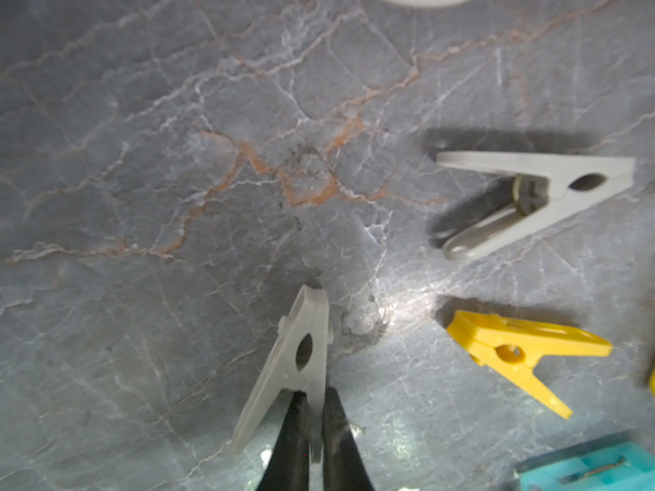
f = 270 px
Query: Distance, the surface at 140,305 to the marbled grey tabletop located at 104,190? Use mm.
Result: The marbled grey tabletop located at 104,190 lies at a distance from the surface at 140,305 of about 31 mm.
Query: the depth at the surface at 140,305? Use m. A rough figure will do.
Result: The surface at 140,305 is at a depth of 0.08 m.
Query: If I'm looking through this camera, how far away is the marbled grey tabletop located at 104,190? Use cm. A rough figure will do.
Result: From where the picture was taken, the marbled grey tabletop located at 104,190 is about 7 cm away.
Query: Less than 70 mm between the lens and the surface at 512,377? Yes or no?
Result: No
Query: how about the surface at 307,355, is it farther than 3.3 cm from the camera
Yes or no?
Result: Yes
